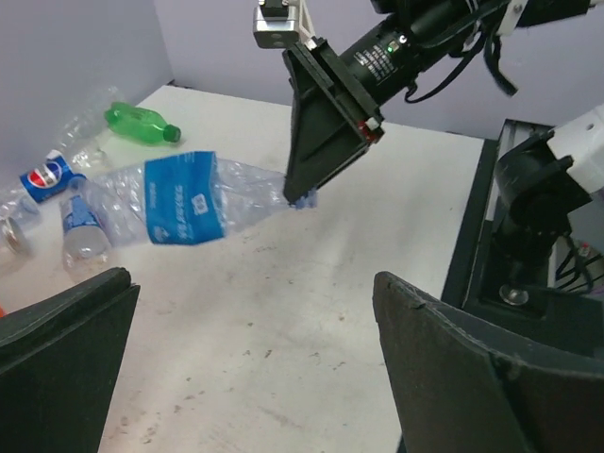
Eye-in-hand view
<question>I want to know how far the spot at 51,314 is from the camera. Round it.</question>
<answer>9 cm</answer>
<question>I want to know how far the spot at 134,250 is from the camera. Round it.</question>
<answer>58 cm</answer>
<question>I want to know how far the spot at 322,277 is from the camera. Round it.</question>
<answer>53 cm</answer>
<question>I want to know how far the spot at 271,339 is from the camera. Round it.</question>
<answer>47 cm</answer>
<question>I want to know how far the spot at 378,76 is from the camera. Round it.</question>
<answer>33 cm</answer>
